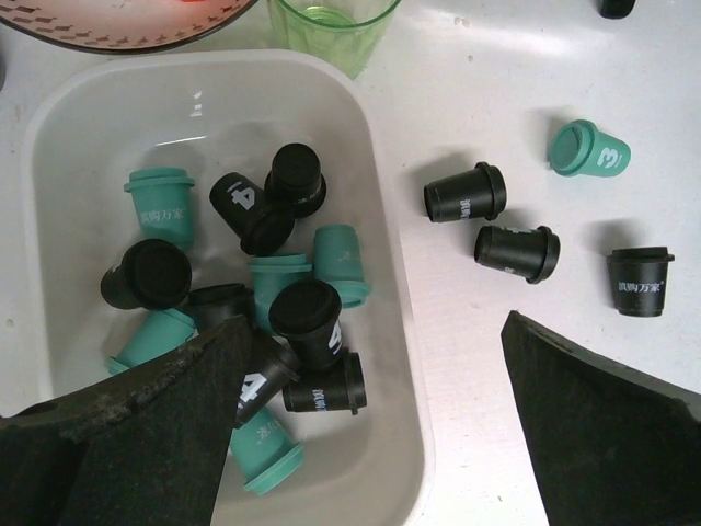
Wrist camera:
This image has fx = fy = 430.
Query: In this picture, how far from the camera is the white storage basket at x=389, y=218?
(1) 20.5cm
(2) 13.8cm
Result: (1)
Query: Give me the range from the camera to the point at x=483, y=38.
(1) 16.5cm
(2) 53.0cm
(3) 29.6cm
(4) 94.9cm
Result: (3)
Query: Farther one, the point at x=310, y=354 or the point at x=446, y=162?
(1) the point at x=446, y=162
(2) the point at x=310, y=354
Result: (1)
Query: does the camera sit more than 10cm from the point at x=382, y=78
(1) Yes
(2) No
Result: (1)
